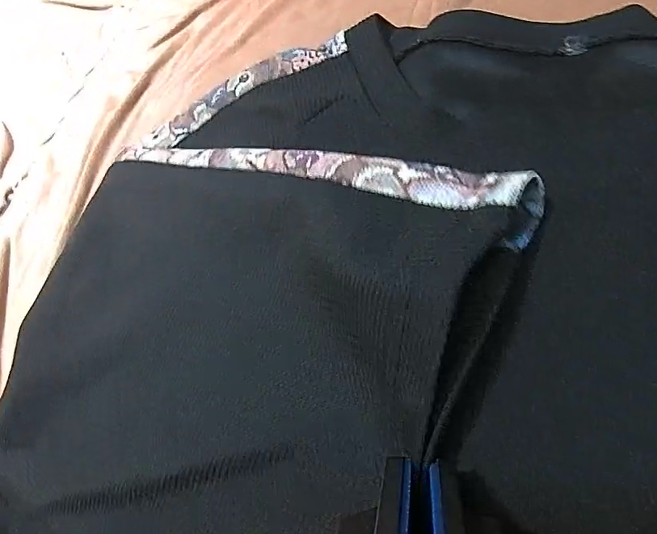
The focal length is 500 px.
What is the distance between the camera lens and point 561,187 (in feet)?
0.538

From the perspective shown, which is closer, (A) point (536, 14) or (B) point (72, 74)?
(A) point (536, 14)

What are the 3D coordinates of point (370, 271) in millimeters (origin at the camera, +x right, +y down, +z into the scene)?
(14, 1, 171)

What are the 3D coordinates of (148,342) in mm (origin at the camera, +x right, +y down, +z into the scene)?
(-82, 32, 217)

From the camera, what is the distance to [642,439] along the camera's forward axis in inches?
4.37

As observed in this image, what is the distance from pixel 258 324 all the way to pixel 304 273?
2.6 centimetres

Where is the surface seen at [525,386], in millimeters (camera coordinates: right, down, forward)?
(57, 34, 135)

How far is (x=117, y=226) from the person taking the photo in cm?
28.4

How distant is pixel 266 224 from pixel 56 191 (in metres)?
0.332

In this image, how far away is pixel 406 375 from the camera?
0.148m

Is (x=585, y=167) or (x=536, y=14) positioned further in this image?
(x=536, y=14)

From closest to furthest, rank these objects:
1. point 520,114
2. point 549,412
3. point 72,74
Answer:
point 549,412 < point 520,114 < point 72,74

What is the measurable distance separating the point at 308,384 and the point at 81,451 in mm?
125

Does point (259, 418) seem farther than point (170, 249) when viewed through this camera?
No

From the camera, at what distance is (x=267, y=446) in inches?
6.32

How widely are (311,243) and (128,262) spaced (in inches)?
4.65

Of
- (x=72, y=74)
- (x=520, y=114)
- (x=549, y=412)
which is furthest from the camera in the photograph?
(x=72, y=74)

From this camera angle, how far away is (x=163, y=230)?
0.844ft

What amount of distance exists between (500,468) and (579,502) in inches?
0.97

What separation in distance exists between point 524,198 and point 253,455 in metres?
0.128

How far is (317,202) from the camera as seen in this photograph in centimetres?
20.9

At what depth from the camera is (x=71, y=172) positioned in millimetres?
448

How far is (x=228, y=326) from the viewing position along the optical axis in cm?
19.7
